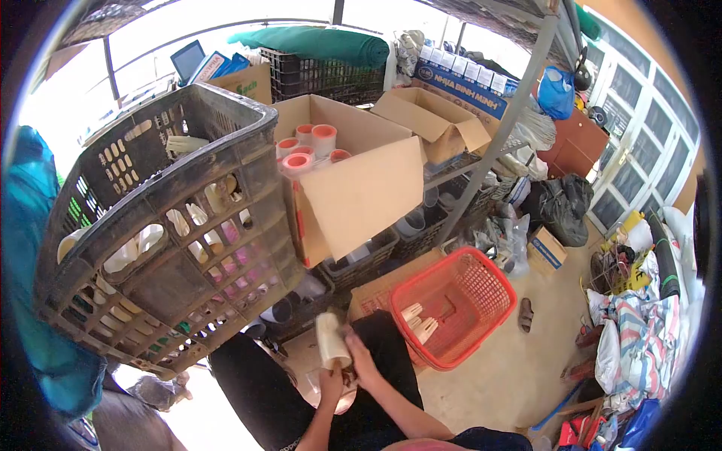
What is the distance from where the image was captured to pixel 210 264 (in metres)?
0.206

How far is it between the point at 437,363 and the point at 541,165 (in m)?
1.869

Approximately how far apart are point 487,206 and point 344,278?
1.186m

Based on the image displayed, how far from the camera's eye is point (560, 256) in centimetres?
121.3

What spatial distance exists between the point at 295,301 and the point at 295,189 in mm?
642

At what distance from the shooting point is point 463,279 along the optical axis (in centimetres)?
91.2

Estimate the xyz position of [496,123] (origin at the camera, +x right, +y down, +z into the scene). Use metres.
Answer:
(0.468, -0.348, 0.625)

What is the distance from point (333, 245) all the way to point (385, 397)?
1.310 feet

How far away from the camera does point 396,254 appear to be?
3.674 ft

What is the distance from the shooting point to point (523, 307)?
46.07 inches

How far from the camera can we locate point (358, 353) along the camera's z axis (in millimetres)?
484

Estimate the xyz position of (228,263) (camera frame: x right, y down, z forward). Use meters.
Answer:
(-0.152, 0.043, 0.243)

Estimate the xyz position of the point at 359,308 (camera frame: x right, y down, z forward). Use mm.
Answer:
(6, 311, 847)

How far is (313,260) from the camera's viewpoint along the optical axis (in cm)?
38.6

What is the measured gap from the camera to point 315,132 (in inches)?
18.52

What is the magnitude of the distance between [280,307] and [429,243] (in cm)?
90.2

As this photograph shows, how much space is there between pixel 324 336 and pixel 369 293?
0.388 metres

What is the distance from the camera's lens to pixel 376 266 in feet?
3.516
